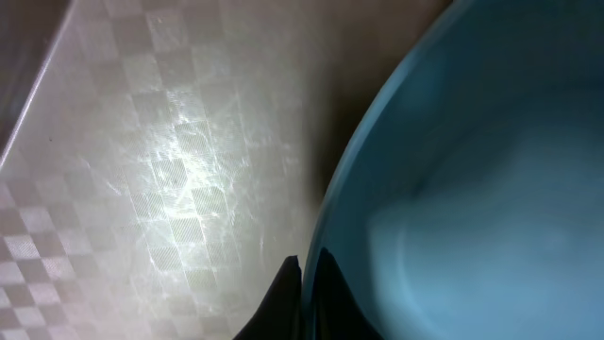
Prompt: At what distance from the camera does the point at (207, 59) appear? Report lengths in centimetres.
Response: It's roughly 10.3cm from the lens.

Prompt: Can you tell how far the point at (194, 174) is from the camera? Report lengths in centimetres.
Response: The depth is 11.7cm.

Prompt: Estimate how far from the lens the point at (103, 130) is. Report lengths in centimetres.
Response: Looks like 11.3cm.

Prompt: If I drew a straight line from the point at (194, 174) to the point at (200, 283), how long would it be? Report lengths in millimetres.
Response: About 51mm apart.

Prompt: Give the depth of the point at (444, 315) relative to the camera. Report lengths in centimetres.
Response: Approximately 10.8cm.

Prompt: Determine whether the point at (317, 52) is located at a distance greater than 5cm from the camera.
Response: Yes

